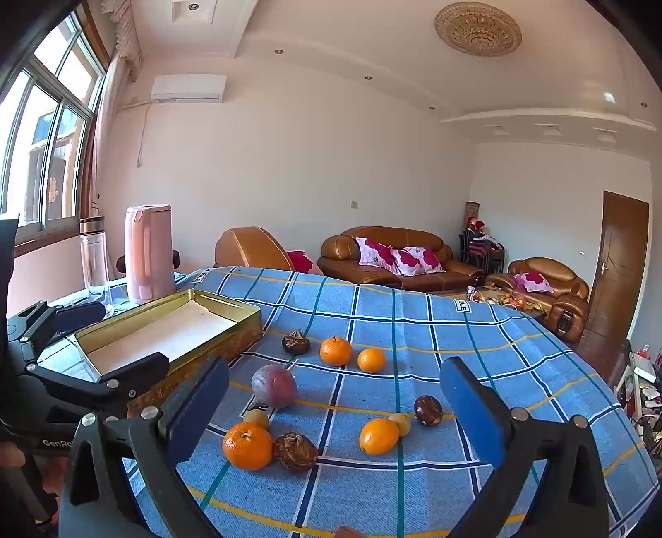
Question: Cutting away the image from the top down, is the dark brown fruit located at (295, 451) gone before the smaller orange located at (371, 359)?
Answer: no

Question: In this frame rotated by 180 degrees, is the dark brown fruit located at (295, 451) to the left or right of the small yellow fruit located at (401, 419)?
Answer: right

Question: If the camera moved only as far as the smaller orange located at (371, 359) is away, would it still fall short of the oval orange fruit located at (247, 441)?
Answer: no

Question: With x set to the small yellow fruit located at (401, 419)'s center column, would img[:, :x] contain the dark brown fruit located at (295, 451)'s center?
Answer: yes

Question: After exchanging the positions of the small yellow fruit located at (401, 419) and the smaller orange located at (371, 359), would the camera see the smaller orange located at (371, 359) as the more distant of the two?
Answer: no

